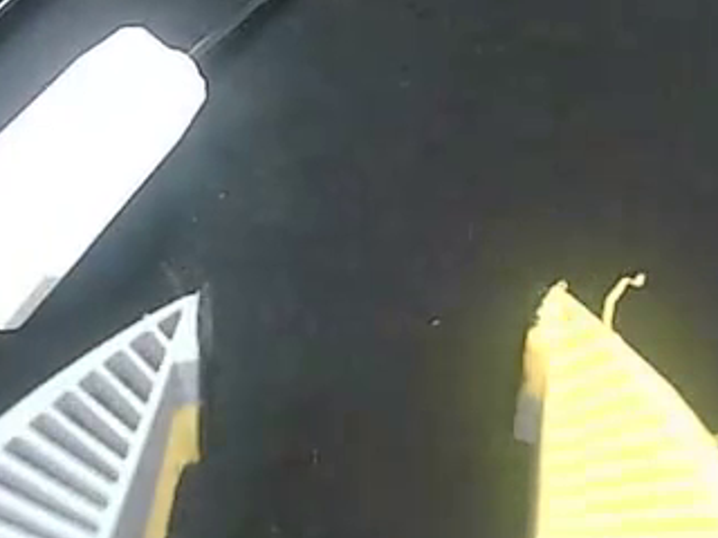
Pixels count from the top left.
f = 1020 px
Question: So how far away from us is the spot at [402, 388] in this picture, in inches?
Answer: 7.9in

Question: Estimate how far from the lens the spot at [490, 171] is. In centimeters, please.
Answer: 22.4cm

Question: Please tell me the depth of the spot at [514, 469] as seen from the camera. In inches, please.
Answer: 8.0in

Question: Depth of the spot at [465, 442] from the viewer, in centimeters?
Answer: 20.2cm

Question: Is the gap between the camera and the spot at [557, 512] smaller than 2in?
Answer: no

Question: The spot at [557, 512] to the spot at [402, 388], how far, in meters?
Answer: 0.106m

